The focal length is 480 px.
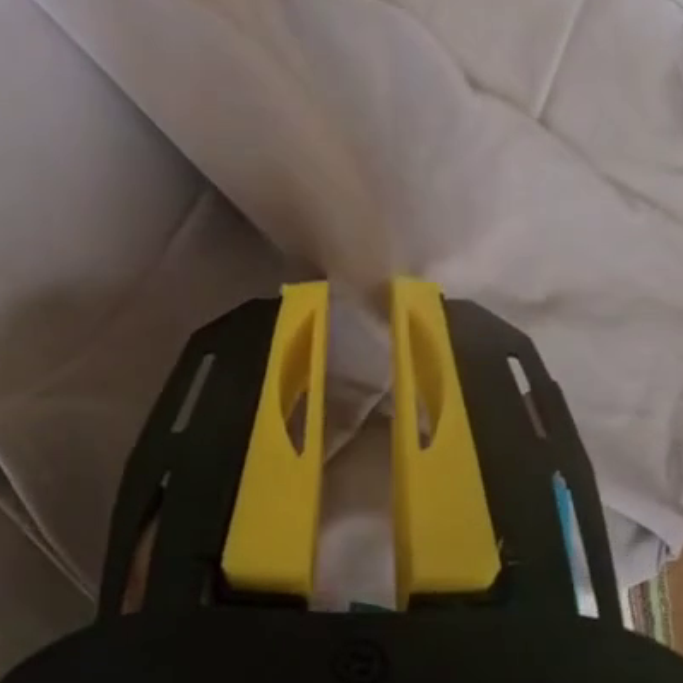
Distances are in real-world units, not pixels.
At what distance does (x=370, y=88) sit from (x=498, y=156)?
12.1 centimetres

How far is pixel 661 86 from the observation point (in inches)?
16.81

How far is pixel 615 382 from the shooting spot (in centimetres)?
35.8

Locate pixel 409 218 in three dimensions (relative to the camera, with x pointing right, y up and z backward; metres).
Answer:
(0.051, 0.090, -0.341)

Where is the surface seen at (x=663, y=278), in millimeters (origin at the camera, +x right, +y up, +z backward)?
(306, 54, -389)

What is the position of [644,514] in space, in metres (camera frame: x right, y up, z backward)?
(0.248, -0.149, -0.337)

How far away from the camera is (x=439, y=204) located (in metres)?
0.349

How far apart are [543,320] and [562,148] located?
16.5 cm

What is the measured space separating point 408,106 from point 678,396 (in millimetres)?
351

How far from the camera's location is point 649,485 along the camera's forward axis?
1.132ft

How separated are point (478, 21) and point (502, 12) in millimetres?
35

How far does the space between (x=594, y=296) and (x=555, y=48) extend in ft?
0.852

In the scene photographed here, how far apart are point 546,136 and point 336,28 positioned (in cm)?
20.9

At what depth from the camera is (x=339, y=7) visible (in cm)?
34.2

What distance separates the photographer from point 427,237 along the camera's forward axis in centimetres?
34.4

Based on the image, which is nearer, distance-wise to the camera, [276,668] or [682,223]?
[276,668]

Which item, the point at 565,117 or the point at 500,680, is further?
the point at 565,117

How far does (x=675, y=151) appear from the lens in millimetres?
419

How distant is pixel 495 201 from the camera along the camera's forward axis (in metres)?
0.361

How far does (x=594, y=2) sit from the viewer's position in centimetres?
41.6
